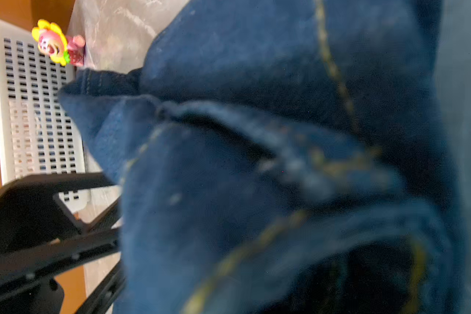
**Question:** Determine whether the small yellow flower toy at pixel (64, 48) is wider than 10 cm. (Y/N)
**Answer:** N

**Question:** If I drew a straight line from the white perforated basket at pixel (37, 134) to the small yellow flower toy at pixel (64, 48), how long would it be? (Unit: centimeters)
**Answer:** I get 13.5 cm.

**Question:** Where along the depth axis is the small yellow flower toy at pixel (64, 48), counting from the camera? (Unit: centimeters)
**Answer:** It's about 37.6 cm away.

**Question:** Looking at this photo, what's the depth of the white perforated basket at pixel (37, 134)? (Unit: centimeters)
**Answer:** It's roughly 39.5 cm from the lens.

